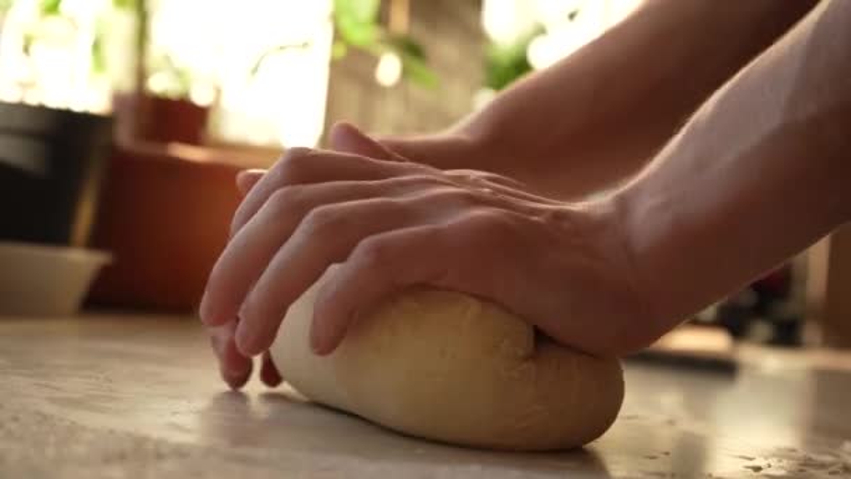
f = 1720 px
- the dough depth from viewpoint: 73.2 cm.
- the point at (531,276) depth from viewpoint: 72.5 cm.
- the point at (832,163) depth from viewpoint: 68.3 cm.
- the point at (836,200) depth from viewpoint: 69.5 cm.
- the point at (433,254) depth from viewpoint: 71.8 cm.
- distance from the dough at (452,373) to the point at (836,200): 17.4 cm.
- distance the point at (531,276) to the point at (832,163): 13.2 cm.
